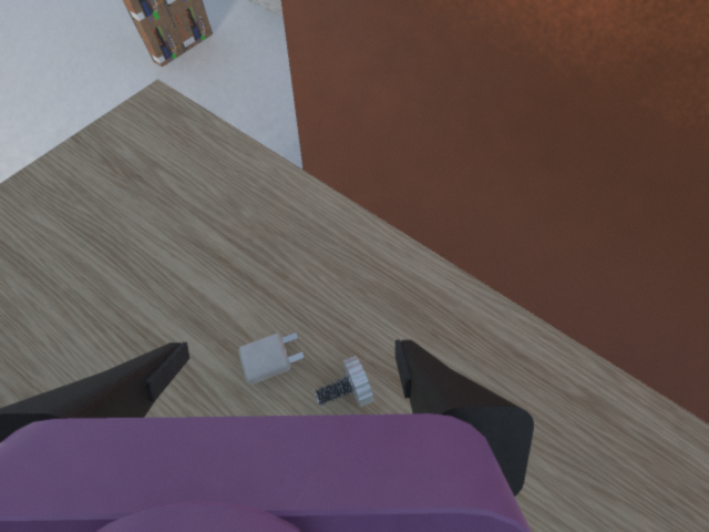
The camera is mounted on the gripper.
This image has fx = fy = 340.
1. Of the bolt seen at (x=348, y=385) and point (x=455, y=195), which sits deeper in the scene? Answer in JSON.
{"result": "point (x=455, y=195)"}
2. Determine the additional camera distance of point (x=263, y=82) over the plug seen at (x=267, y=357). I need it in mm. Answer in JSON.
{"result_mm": 1137}
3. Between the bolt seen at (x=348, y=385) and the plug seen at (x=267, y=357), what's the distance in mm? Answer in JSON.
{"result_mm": 87}
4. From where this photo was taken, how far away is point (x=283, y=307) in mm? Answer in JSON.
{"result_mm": 394}
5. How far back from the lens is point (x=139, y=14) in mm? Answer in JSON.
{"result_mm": 1304}
